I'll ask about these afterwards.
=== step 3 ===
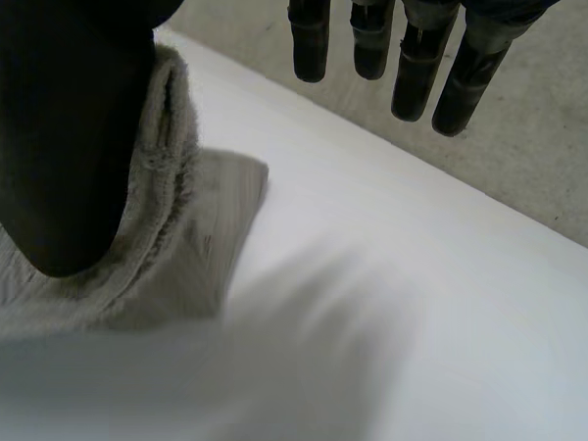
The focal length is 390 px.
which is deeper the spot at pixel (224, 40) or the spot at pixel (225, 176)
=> spot at pixel (224, 40)
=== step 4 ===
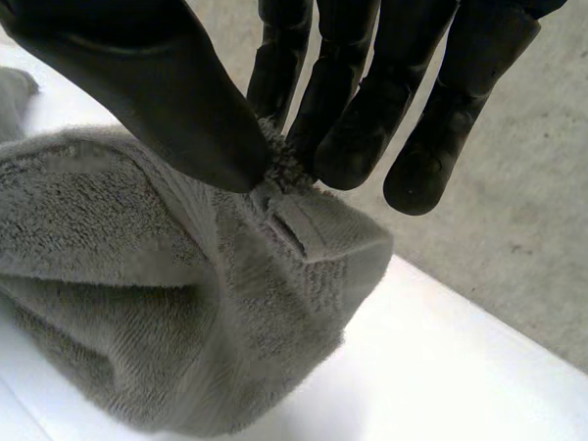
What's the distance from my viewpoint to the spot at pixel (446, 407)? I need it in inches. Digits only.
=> 14.9
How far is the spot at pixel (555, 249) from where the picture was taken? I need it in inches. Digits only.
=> 21.4
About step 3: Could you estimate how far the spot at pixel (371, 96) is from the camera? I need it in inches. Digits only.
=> 27.1
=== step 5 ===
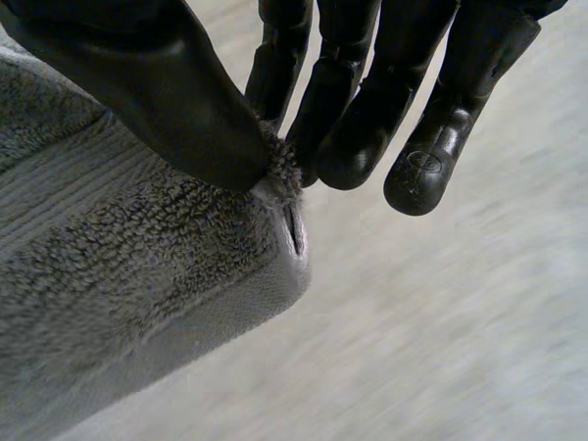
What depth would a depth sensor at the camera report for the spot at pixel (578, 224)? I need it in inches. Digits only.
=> 25.5
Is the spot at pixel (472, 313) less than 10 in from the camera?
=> No
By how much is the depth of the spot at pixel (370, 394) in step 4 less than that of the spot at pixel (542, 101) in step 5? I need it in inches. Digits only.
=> 12.0
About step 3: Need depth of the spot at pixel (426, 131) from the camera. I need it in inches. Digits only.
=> 25.7
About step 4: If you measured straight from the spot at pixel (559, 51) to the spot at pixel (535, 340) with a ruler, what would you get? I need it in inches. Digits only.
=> 16.1
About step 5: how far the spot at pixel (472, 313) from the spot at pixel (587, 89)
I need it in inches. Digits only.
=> 17.9
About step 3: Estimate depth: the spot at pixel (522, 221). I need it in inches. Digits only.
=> 22.5
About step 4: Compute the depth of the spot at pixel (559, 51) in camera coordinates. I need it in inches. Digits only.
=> 19.9
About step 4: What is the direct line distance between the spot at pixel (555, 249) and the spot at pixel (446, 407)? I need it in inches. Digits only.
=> 12.2
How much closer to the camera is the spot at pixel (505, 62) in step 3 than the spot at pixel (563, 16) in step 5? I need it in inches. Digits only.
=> 4.7
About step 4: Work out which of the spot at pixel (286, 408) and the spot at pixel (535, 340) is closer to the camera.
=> spot at pixel (286, 408)
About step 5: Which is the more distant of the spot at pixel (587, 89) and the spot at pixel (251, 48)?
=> spot at pixel (587, 89)
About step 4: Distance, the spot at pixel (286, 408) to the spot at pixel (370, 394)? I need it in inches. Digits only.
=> 3.5
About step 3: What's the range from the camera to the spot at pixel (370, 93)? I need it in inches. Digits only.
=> 27.1
